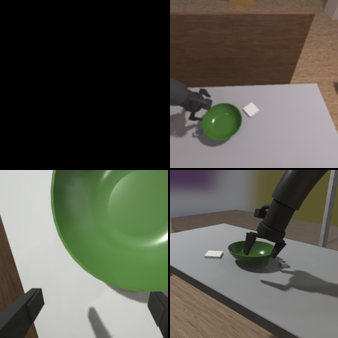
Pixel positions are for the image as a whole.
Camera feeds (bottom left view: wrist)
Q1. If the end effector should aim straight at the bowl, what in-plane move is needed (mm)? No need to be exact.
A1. right: 46, then up: 55

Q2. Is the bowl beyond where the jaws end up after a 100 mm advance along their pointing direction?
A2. Nope

